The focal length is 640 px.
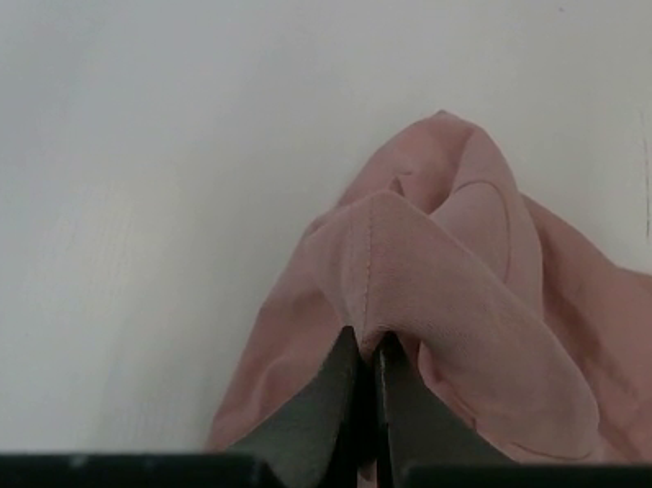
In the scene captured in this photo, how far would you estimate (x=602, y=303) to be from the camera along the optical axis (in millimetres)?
375

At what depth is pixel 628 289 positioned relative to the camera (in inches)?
14.74

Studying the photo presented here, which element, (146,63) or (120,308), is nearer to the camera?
(120,308)

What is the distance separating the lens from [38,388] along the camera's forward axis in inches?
16.27

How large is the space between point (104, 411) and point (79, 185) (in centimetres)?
15.5

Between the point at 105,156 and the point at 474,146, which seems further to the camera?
the point at 105,156

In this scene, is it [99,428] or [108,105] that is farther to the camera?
[108,105]

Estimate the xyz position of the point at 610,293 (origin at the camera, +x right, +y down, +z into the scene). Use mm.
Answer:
(173, 30, 376)

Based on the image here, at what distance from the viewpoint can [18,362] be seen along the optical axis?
420 mm

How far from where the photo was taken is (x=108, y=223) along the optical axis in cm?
44.2

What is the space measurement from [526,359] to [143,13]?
0.42 metres

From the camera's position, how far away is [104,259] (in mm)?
434

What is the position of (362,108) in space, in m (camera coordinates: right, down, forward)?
(0.026, -0.093, 0.445)

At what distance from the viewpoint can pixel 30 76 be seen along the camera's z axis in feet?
1.60

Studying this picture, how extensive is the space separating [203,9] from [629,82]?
31.1cm

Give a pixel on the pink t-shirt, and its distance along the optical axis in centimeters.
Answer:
[634,357], 36.2 centimeters

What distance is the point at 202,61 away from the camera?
47.3 cm

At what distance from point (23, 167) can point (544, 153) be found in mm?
359
